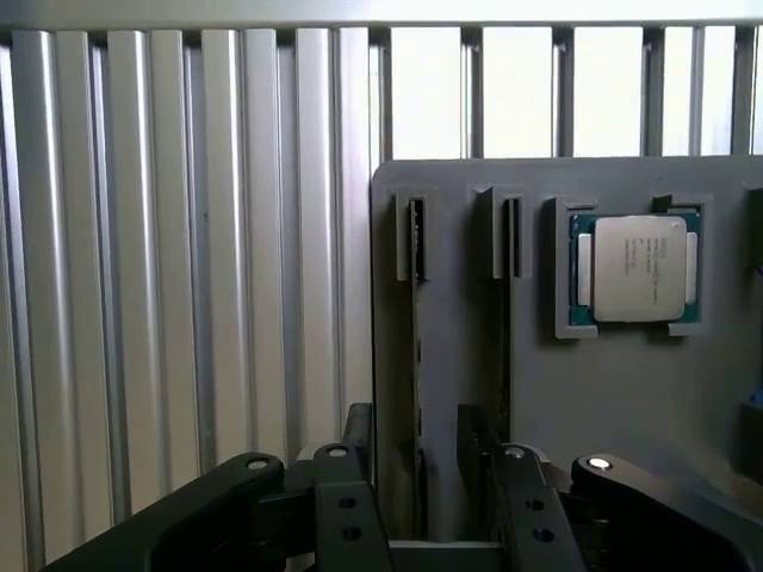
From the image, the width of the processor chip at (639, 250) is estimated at 3.8 cm.
